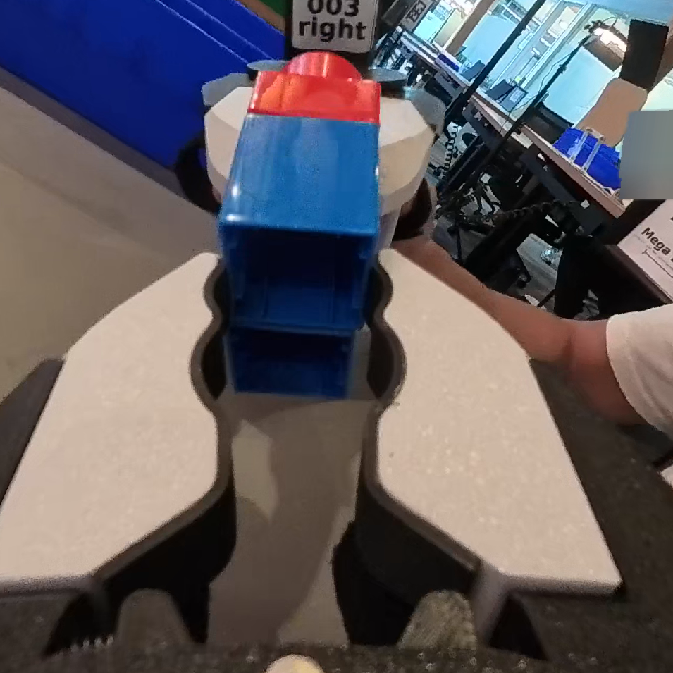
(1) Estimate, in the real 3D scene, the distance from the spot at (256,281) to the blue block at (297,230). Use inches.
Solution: 0.8 inches
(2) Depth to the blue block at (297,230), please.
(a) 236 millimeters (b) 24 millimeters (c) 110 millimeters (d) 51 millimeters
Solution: c
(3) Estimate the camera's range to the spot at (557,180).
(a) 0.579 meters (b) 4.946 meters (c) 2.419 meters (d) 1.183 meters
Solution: c
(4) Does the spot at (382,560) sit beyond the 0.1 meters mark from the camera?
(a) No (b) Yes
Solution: a
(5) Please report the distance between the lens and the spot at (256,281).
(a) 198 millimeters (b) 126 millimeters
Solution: b
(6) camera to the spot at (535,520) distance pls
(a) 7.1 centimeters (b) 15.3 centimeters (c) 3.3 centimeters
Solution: a
